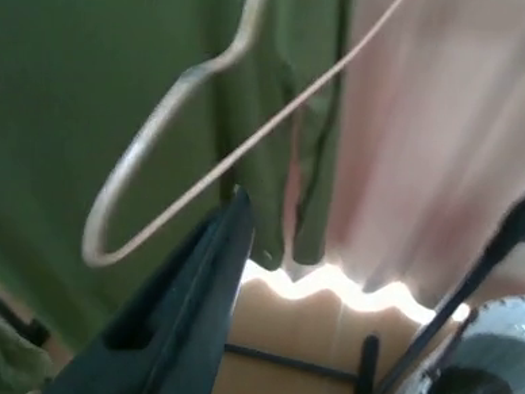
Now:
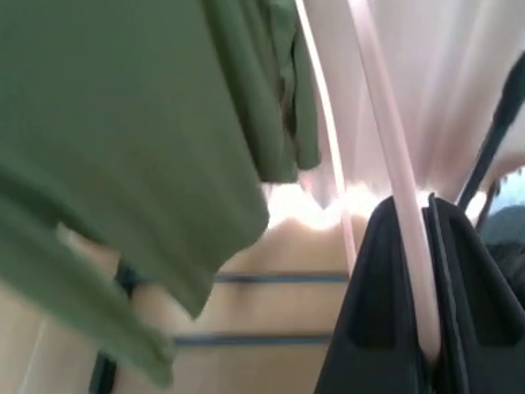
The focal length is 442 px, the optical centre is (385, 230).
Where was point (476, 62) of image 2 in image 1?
[483, 181]
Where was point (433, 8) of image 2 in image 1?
[452, 120]
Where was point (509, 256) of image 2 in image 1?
[474, 384]
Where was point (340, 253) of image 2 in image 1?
[296, 335]
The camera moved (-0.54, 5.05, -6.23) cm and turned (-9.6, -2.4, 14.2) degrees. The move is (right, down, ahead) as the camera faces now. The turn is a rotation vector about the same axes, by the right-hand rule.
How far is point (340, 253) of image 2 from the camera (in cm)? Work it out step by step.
Match in image 1: (296, 335)
Lens distortion: small
Without the rotation = (296, 335) rotated by (9.6, 2.4, -14.2) degrees = (336, 275)
Disparity in y = 275 - 253 = 22 px
Pixels from centre = 275 - 230 = 45 px
Depth = (focal length * move down - pixels from centre * move ahead) / disparity = (442 * 5.05 - 45 * (-6.23)) / 22 = (2232.1 - (-280.35)) / 22 = 2512.45 / 22 = 114.2 cm
